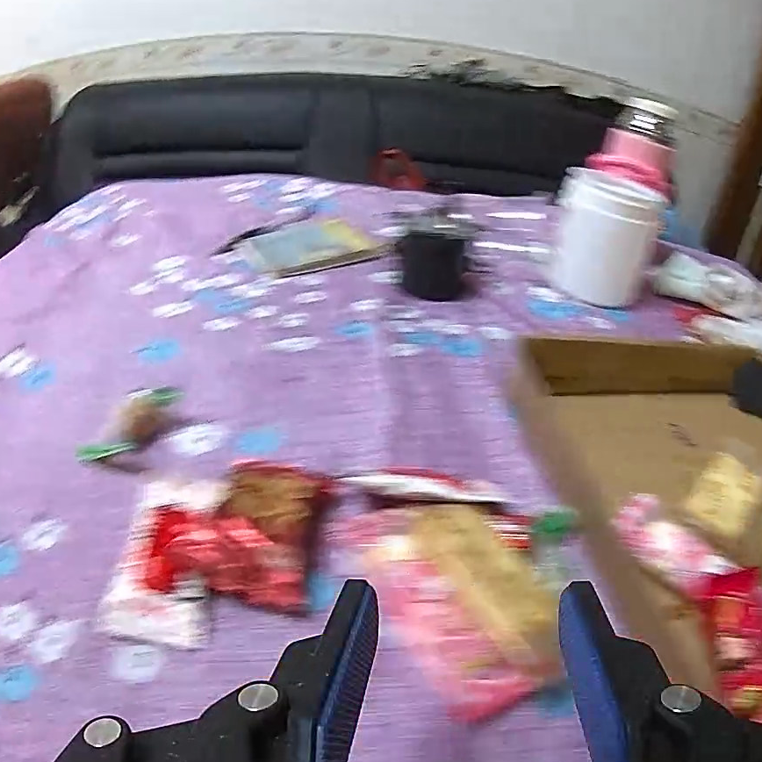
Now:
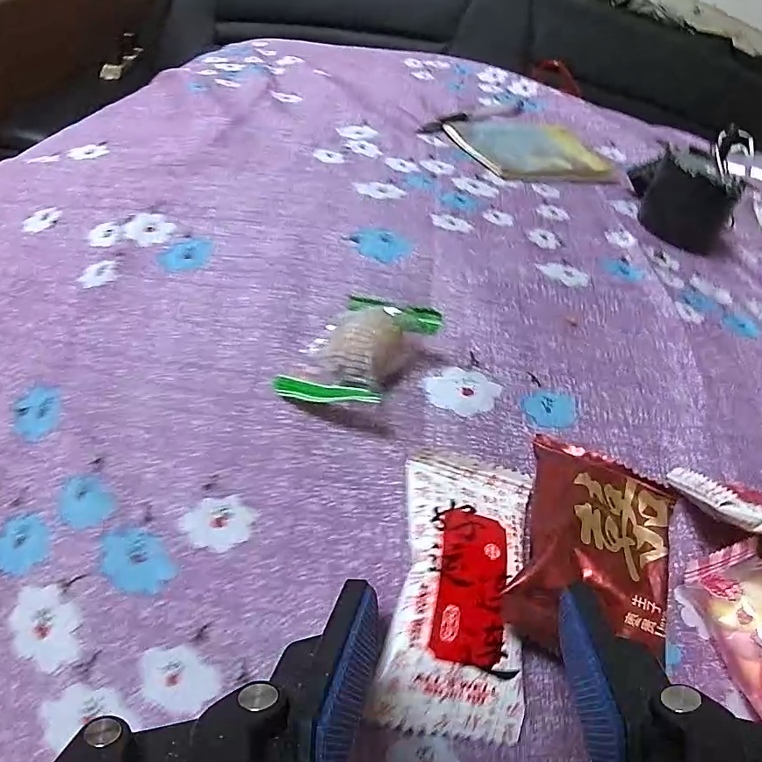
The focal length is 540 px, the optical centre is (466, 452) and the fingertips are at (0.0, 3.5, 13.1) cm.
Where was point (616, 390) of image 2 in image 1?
[318, 419]
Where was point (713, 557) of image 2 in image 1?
[362, 521]
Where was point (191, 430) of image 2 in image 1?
[33, 485]
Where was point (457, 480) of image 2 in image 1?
[170, 491]
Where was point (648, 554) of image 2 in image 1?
[284, 518]
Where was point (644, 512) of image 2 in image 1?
[289, 493]
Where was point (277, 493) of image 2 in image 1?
[75, 515]
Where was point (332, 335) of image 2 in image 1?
[110, 416]
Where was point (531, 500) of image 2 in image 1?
[223, 498]
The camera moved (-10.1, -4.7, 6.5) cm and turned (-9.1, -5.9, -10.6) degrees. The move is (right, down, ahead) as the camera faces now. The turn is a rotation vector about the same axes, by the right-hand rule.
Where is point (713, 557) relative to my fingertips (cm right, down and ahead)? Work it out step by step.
In image 1: (362, 521)
Lens distortion: too large to triangulate
Depth ≈ 15.9 cm
Right of the camera ≈ 8.0 cm
Down from the camera ≈ 3.4 cm
From the fingertips = (right, down, depth) - fingertips = (8.0, 3.4, 15.9) - (0.0, 3.5, 13.1) = (8.0, -0.1, 2.8) cm
Between the fingers? no
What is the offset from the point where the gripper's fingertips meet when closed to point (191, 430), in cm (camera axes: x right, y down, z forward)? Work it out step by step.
In image 1: (33, 485)
Lens distortion: too large to triangulate
Depth ≈ 15.2 cm
Right of the camera ≈ -8.5 cm
Down from the camera ≈ -0.7 cm
From the fingertips = (right, down, depth) - fingertips = (-8.5, -0.7, 15.2) - (0.0, 3.5, 13.1) = (-8.5, -4.2, 2.1) cm
Between the fingers? no
